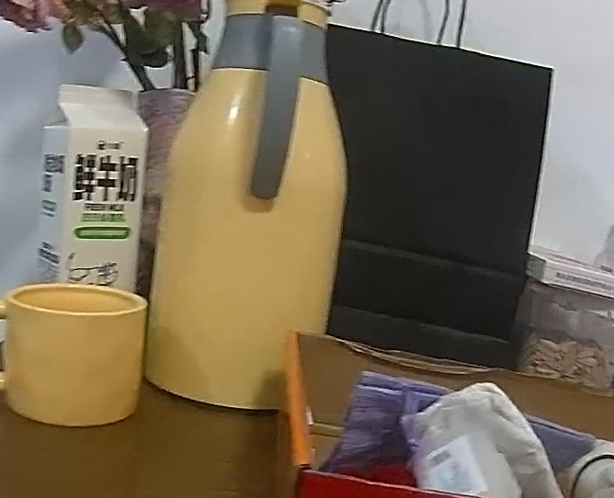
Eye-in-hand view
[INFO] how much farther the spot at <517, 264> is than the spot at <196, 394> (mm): 138
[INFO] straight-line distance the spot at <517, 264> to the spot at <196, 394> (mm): 323
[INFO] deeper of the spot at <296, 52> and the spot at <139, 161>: spot at <139, 161>
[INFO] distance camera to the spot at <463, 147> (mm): 618
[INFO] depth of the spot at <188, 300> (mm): 481
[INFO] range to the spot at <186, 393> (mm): 483
